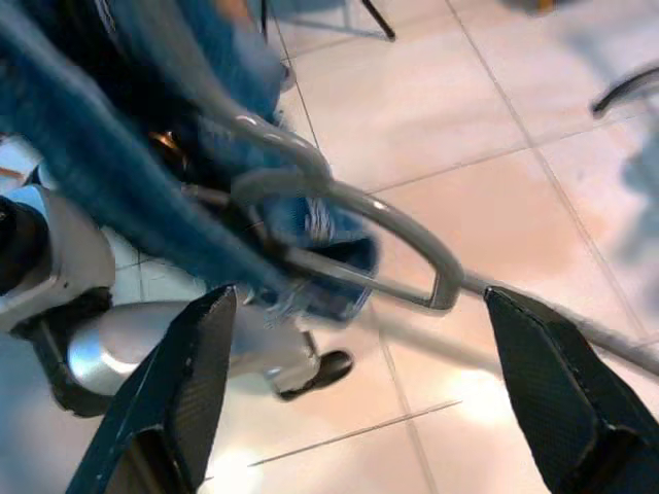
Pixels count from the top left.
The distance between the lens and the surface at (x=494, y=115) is 105.7 cm.
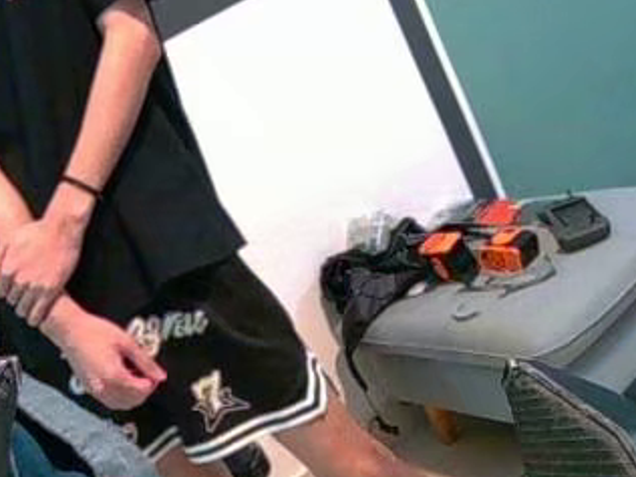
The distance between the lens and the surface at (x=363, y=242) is 156.7 cm.
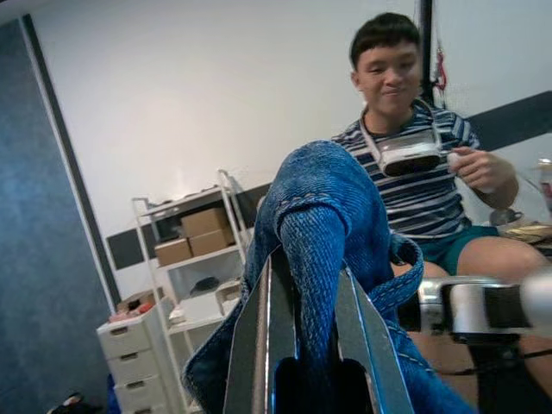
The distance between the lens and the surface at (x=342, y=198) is 9.3 cm.
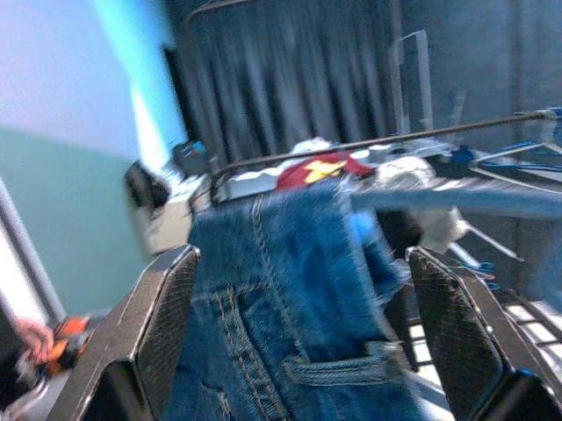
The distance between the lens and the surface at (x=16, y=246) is 104.1 cm.
